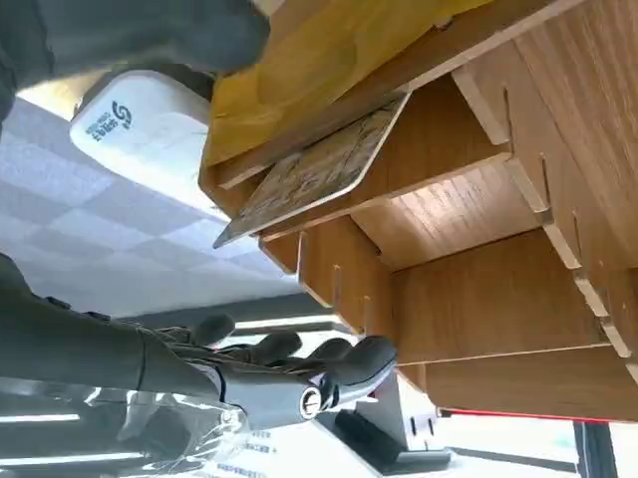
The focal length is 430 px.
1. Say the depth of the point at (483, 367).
22.6 cm
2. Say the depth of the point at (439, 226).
21.3 cm
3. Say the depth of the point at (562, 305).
18.3 cm
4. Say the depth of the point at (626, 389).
18.6 cm
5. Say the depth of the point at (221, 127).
15.8 cm
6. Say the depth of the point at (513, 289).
19.8 cm
